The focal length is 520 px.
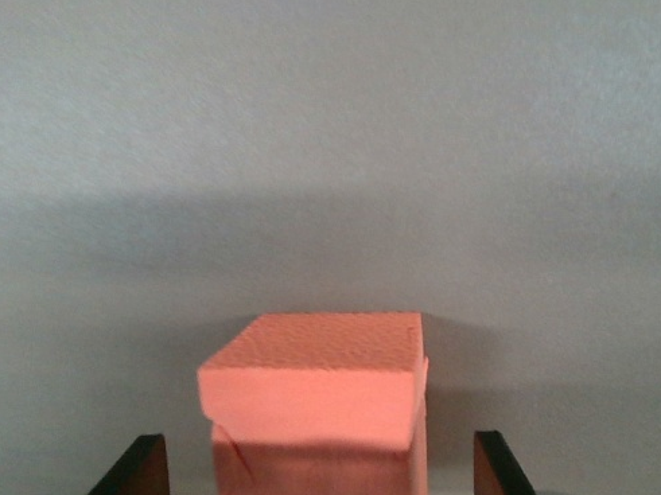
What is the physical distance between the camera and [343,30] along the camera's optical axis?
17.4cm

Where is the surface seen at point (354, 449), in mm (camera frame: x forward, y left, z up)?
(131, -6, -51)

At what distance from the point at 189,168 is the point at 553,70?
0.423 feet

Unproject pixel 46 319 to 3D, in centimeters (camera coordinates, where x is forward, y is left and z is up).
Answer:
(21.1, 11.3, -2.9)

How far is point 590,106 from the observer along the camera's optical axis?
6.47 inches

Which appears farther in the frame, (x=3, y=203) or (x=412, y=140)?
(x=3, y=203)

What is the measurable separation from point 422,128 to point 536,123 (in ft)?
0.122

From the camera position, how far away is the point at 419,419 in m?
0.152

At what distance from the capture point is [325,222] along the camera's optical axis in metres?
0.184

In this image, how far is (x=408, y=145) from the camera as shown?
17.5 cm

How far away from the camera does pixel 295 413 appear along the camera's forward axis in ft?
0.437

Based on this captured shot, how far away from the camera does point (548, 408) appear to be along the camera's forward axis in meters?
0.180

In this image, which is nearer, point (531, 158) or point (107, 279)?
point (531, 158)

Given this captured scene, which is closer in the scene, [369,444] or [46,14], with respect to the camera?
[369,444]

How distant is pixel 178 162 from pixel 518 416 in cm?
15.3

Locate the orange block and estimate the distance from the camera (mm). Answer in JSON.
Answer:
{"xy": [315, 459], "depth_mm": 134}

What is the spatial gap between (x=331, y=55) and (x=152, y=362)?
132 mm

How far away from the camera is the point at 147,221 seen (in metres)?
0.197
